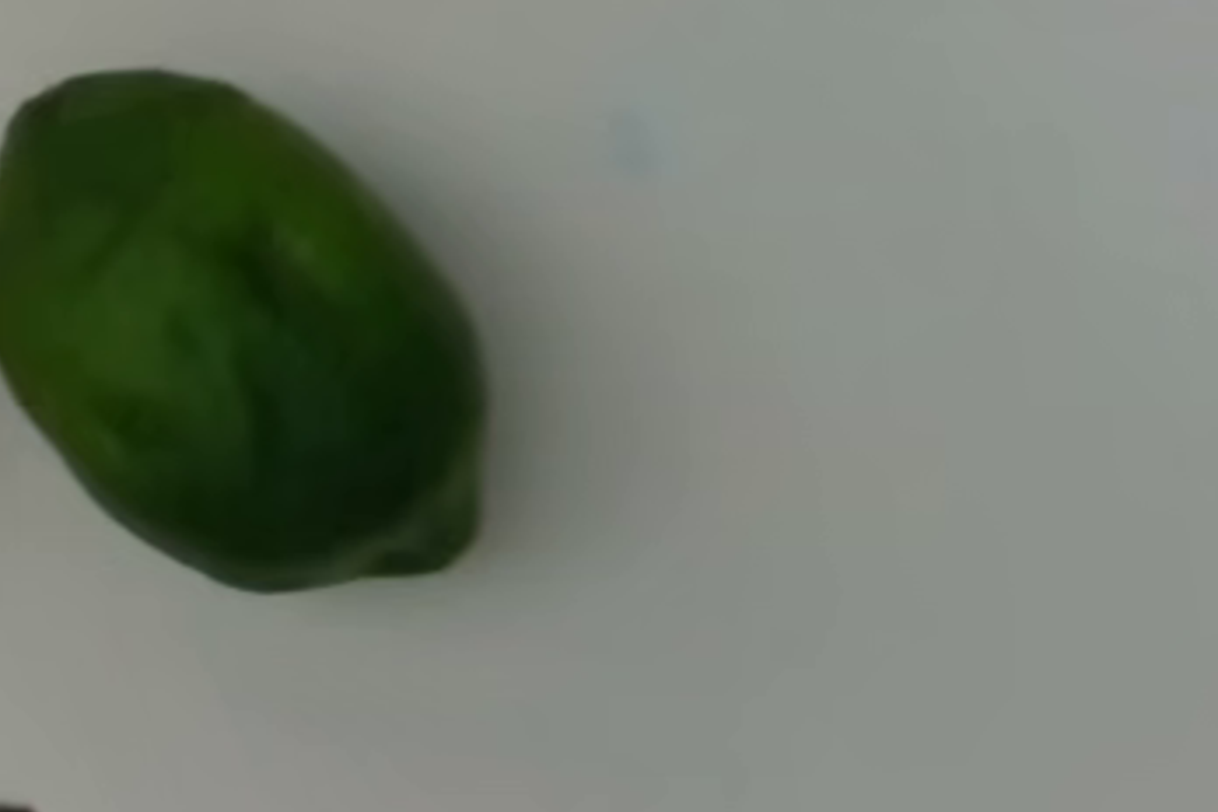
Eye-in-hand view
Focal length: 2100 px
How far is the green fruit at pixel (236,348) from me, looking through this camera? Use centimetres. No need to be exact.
roughly 29cm
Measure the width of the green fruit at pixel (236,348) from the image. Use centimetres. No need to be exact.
roughly 6cm
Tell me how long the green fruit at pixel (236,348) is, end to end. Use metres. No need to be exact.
roughly 0.09m
